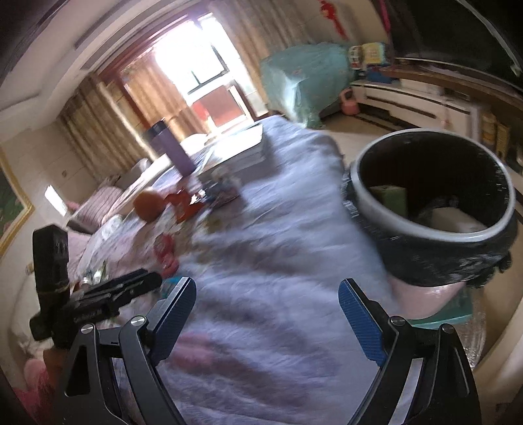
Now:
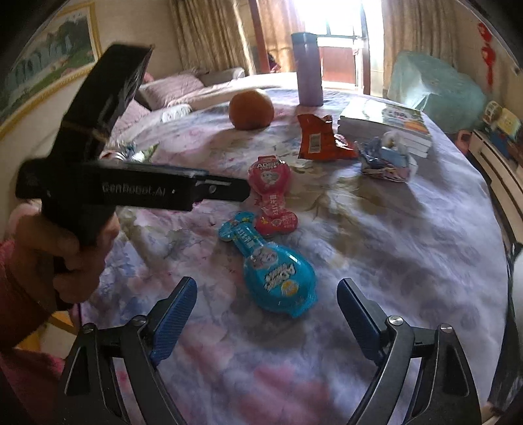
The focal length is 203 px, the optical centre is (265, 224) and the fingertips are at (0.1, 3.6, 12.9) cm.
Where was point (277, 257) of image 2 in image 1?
[168, 283]
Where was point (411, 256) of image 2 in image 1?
[235, 241]
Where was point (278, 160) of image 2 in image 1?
[163, 234]
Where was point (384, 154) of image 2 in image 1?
[215, 188]
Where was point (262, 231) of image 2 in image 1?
[166, 276]
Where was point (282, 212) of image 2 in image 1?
[171, 262]
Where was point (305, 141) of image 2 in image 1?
[176, 211]
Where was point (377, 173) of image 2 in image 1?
[216, 204]
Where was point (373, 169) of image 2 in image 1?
[212, 203]
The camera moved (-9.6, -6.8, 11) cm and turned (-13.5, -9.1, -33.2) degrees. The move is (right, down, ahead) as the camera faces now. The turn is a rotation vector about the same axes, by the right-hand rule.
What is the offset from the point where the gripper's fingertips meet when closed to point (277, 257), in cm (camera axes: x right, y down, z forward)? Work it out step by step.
Same point in image 1: (168, 283)
Lens distortion: too large to triangulate
Depth ≈ 13.0 cm
Right of the camera = (x − centre x) × depth / focal length = (277 − 265) × 13.0 / 203 = 0.8 cm
Down from the camera = (y − centre y) × depth / focal length = (257 − 224) × 13.0 / 203 = 2.1 cm
From the fingertips = (right, down, depth) − fingertips = (0.8, 2.1, 13.0) − (0.1, 3.6, 12.9) = (0.7, -1.5, 0.1) cm
Would the fingertips close on that exact spot? maybe
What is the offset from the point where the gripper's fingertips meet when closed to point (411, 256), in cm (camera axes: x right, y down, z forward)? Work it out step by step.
Same point in image 1: (235, 241)
Lens distortion: too large to triangulate
Depth ≈ 12.1 cm
Right of the camera ≈ 10.9 cm
Down from the camera ≈ 2.4 cm
From the fingertips = (right, down, depth) − fingertips = (10.9, 2.4, 12.1) − (0.1, 3.6, 12.9) = (10.8, -1.2, -0.8) cm
Would the fingertips close on that exact spot? no
